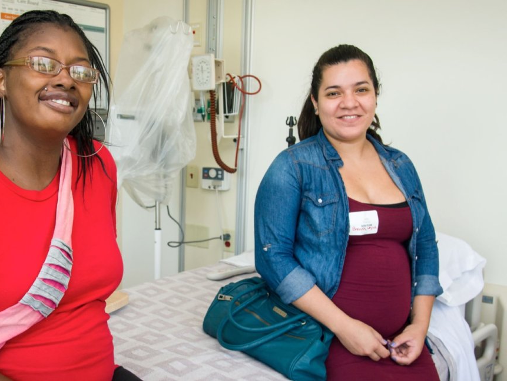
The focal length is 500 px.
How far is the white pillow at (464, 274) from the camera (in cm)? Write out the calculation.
Opposite edges: (455, 237), (455, 306)
Actual size: about 25.3 cm
Size in the image = 306 - 237 = 69 px
Depth = focal length * actual size / size in the image = 500 * 25.3 / 69 = 183.3 cm
